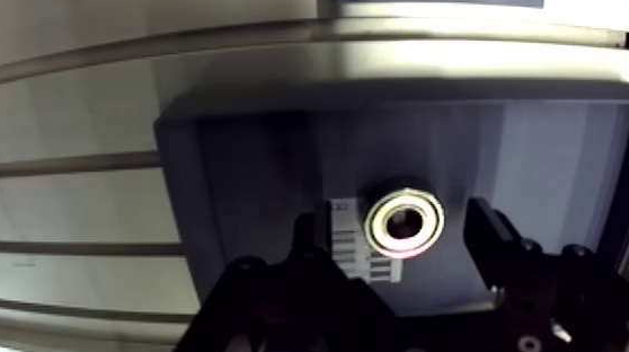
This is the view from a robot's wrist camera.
### How far is the blue tray at 413,98 to the surface at 90,9?
132 mm

### How far is the surface at 434,138 to the bearing at 405,223?
39 mm

### How far is the surface at 73,242 to the surface at 201,71?
121 mm

### How far is the surface at 246,85 to the surface at 171,333?
159 mm

### distance camera the surface at 434,138
172 mm

### From where the camera stands, is the surface at 171,333 or the blue tray at 413,98 closer?
The blue tray at 413,98

